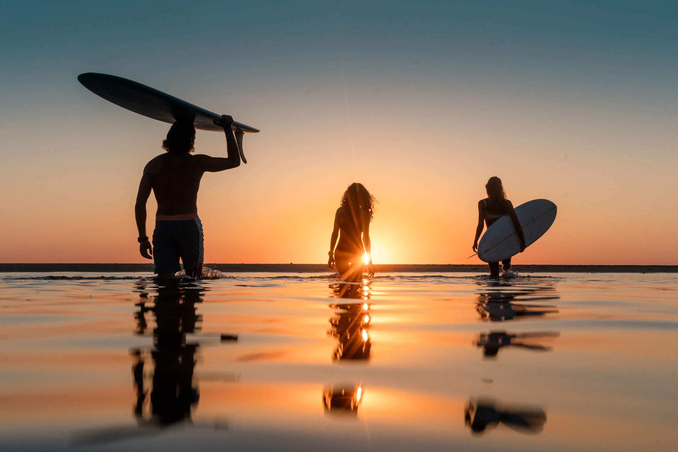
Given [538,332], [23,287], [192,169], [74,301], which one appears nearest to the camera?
[538,332]

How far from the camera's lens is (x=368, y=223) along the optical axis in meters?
8.62

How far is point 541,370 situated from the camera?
64.6 inches

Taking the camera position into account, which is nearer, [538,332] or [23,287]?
[538,332]

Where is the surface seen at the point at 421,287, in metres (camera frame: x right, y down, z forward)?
(1.12, 0.84, 6.63)

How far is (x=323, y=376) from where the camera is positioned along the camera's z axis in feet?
5.02

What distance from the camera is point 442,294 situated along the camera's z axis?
534 centimetres

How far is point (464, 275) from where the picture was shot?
481 inches

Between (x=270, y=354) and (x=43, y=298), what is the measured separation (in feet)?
11.6

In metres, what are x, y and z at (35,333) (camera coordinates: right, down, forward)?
(-1.49, 0.53, 2.39)

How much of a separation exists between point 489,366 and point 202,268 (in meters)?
6.19

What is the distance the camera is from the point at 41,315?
10.3 ft

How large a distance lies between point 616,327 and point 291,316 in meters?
1.94

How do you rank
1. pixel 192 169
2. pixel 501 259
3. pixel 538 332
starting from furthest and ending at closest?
pixel 501 259 → pixel 192 169 → pixel 538 332

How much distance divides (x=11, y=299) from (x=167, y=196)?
5.27ft

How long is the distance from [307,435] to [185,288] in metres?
4.22

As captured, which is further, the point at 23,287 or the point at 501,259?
the point at 501,259

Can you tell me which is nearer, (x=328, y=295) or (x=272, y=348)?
(x=272, y=348)

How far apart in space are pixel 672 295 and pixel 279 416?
6.05 meters

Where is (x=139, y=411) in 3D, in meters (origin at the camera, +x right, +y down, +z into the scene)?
(-0.47, 0.43, 1.14)

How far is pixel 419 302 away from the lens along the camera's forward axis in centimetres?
430

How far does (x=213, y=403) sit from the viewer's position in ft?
3.99

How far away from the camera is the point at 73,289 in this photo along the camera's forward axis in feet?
18.1
